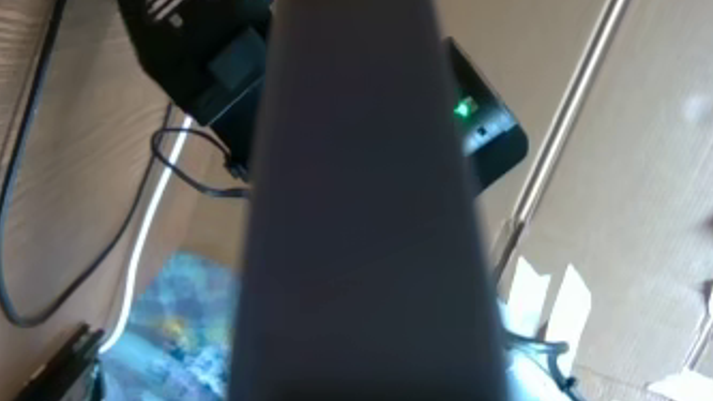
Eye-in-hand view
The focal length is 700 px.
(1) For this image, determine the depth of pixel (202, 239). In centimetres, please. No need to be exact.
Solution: ~100cm
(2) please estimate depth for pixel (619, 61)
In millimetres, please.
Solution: ~940mm
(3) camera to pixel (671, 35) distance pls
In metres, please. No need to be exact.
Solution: ~0.93m
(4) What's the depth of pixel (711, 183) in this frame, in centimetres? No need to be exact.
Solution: ~98cm
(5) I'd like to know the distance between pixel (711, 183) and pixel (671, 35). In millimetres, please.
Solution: ~212mm
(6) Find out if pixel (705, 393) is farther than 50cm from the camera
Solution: yes
